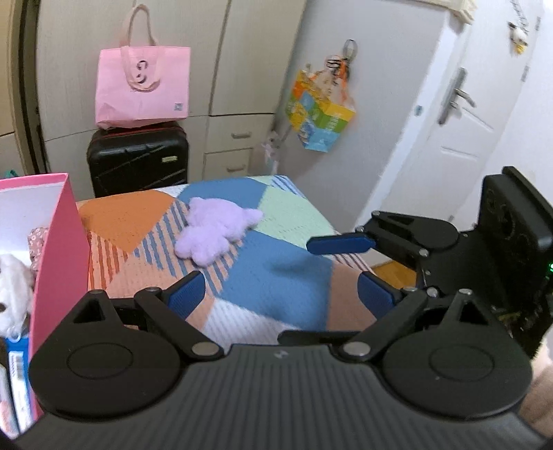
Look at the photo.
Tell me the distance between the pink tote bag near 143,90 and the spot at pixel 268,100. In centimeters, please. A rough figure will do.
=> 60
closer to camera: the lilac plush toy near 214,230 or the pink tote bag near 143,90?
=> lilac plush toy
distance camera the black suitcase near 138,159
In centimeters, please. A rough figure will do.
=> 70
